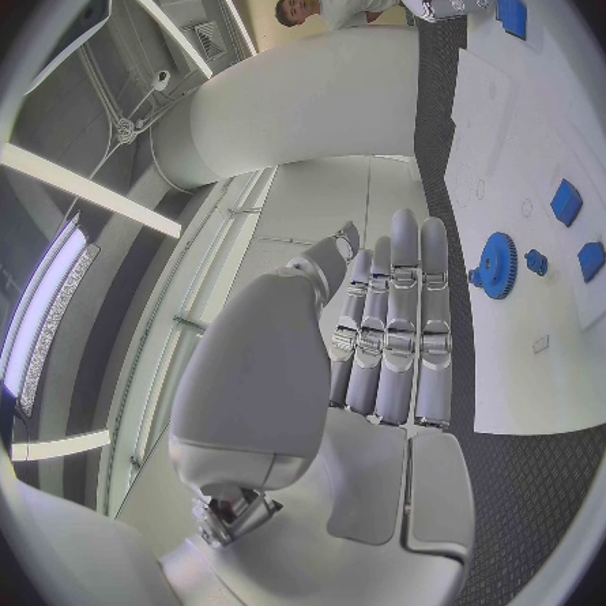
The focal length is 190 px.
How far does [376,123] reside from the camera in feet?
2.974

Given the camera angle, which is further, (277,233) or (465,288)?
(277,233)

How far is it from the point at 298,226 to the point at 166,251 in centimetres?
123.1

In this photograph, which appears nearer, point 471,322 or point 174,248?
point 471,322

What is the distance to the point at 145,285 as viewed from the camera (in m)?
1.287

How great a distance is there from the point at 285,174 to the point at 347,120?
2.637 feet

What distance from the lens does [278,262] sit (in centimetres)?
124.3

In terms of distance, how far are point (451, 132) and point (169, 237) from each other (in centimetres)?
202.7

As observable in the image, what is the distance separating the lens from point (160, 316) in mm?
1336

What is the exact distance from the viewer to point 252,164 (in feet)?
4.531

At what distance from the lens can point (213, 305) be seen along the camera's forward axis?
154.6 cm

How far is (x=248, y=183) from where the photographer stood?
2.228m

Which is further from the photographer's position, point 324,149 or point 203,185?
point 203,185

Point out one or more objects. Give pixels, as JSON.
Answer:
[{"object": "gear", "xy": [497, 262]}]

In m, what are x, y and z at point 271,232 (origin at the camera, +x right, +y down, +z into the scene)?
(-0.242, -0.435, 1.371)

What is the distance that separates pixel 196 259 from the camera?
1702 millimetres

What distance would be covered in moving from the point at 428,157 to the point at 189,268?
1.923 m

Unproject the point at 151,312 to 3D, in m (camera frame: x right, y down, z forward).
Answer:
(-1.279, 0.069, 1.271)
